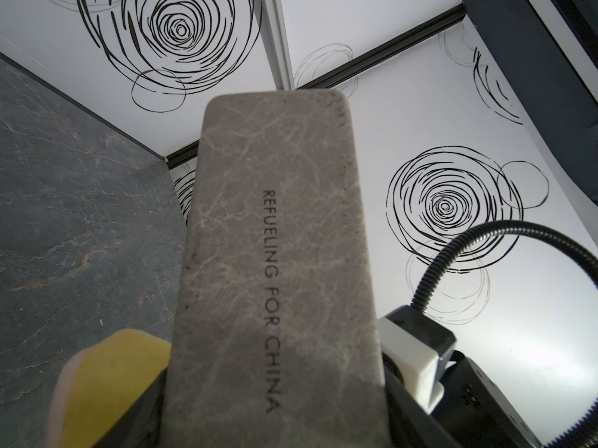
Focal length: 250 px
Operator: Which has the larger distance to the camera, point (x=219, y=248) or point (x=366, y=63)?
Robot: point (x=366, y=63)
Operator: From the camera's point of view, is the case at (x=276, y=251) or point (x=194, y=81) farther away?
Robot: point (x=194, y=81)
Operator: Point (x=480, y=154) nearer to the lens than point (x=275, y=203)?
Robot: no
